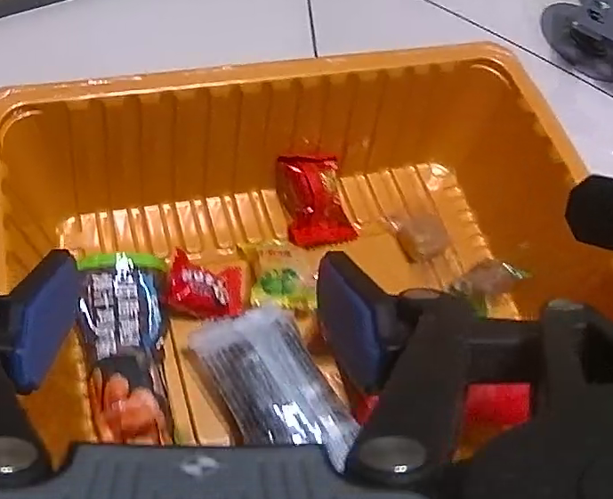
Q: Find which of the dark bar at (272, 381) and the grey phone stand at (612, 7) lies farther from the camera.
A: the grey phone stand
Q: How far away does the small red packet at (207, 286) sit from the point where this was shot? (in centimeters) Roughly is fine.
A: 28cm
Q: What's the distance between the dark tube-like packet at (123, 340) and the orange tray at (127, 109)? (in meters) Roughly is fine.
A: 0.10m
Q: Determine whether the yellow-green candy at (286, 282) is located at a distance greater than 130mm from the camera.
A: yes
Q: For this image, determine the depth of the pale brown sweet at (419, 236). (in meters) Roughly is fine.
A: 0.33m
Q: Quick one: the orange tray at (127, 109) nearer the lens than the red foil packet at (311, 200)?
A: yes
